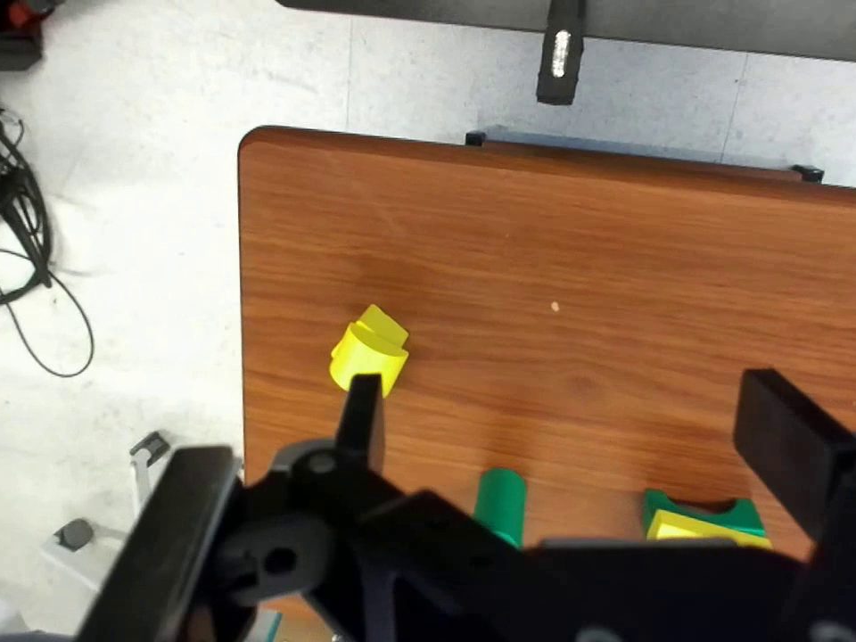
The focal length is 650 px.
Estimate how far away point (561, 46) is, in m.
0.278
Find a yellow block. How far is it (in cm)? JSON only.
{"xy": [367, 353], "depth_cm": 34.2}
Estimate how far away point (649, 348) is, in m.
0.362
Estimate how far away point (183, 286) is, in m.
1.247
